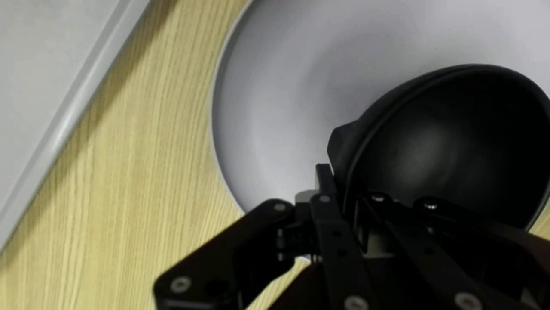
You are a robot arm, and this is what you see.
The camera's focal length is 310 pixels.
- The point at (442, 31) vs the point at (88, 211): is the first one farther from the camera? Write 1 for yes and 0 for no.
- 0
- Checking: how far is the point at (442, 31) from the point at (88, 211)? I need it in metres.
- 0.318 m
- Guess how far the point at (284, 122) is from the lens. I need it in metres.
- 0.240 m
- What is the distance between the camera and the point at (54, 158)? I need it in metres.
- 0.238 m
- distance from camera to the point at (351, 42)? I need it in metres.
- 0.217 m
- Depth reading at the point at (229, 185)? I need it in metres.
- 0.249 m
